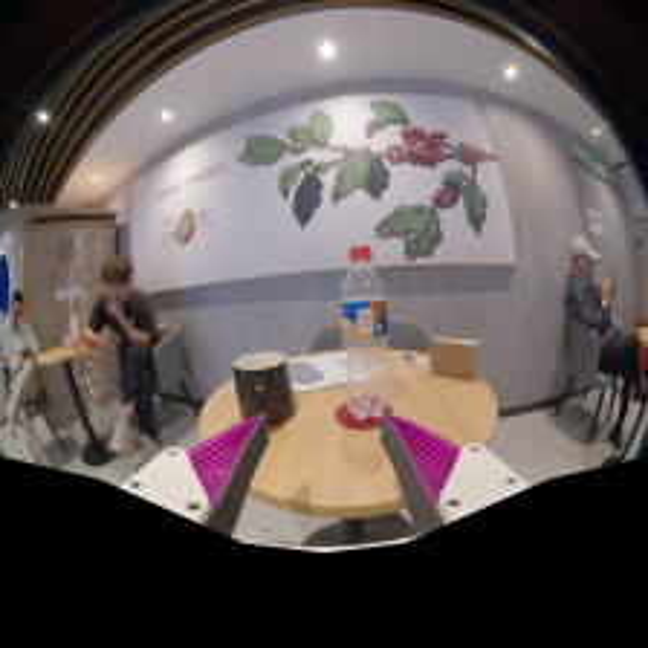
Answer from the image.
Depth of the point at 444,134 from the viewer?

1.07 m

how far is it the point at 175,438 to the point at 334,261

1.83 m

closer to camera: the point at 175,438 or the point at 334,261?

the point at 334,261

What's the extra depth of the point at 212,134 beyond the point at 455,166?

0.27 m

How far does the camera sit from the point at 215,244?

1.58 m

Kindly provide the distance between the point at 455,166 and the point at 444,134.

0.24 m

